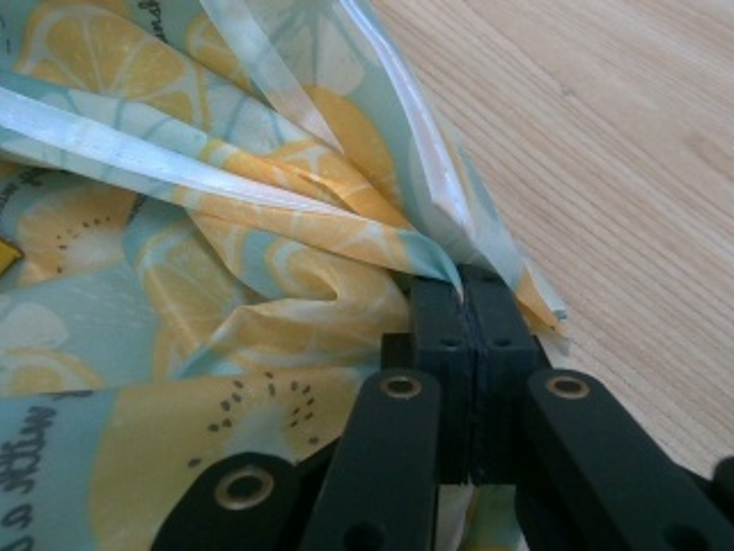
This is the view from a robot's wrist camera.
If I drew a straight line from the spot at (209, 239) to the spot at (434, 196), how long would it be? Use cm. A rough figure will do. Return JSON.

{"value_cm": 5}

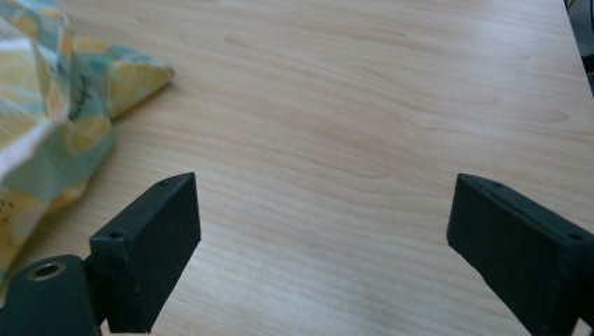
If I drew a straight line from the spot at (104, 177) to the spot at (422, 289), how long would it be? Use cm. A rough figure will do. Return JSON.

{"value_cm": 18}

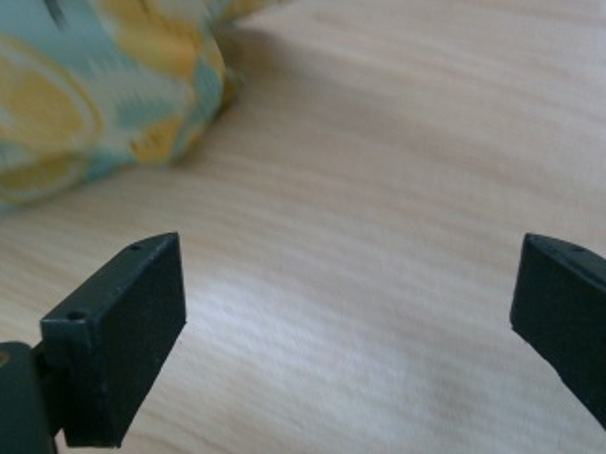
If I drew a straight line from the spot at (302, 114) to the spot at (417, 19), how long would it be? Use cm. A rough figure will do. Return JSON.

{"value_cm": 9}

